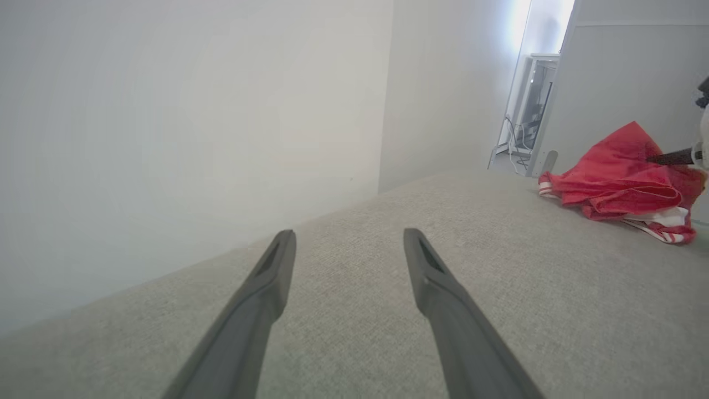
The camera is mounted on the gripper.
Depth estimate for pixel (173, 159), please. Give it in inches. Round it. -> 13
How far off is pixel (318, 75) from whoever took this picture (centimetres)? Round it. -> 46
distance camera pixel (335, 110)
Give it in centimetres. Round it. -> 51
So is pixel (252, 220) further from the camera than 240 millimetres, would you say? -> Yes
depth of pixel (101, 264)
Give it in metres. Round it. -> 0.31
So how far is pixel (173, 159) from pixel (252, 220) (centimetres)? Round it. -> 15
